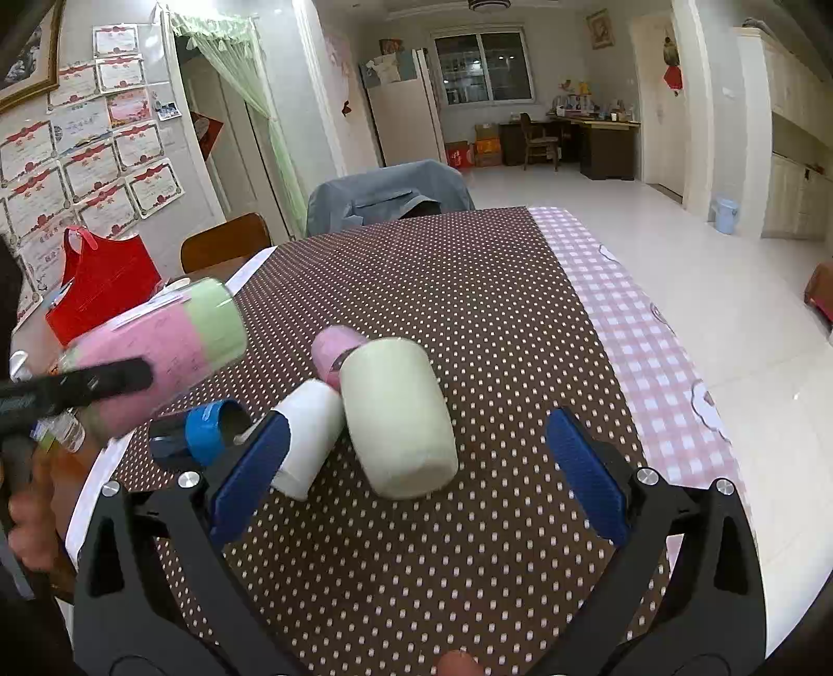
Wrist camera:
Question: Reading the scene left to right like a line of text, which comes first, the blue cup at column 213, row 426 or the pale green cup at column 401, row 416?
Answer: the blue cup

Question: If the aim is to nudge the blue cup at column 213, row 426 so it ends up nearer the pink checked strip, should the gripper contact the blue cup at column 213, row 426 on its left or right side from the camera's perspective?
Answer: left

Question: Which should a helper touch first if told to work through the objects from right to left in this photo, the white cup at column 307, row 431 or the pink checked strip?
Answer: the pink checked strip

